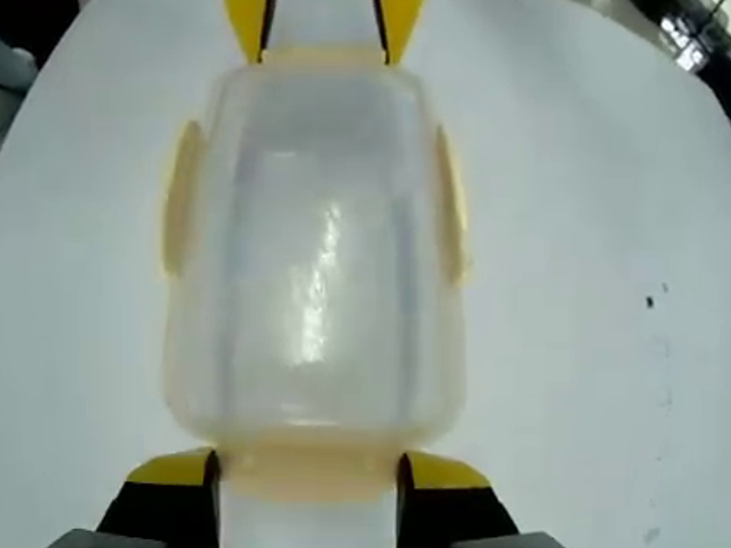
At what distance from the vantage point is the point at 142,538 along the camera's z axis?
0.05m

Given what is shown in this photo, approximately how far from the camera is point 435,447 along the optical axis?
191 millimetres

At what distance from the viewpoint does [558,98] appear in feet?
1.00

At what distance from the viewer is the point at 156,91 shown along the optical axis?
9.42 inches

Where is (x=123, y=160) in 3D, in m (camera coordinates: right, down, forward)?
(-0.169, -0.086, 0.217)

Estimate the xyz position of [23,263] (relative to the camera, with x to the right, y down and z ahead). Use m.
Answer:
(-0.240, -0.011, 0.181)

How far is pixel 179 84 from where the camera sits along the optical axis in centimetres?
24.4

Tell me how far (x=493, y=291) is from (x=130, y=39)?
0.39 meters

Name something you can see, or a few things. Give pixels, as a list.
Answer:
- container [314, 259]

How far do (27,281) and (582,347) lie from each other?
1.289ft

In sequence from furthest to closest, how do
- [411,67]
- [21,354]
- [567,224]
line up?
[411,67]
[567,224]
[21,354]

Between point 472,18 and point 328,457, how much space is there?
1.399 ft

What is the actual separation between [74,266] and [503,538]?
26.2 centimetres

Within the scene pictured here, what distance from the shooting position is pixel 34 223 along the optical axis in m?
0.19

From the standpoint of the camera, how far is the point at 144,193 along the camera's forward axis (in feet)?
0.69

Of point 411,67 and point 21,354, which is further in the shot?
point 411,67

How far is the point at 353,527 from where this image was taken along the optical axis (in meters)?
0.17

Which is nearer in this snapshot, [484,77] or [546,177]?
[546,177]
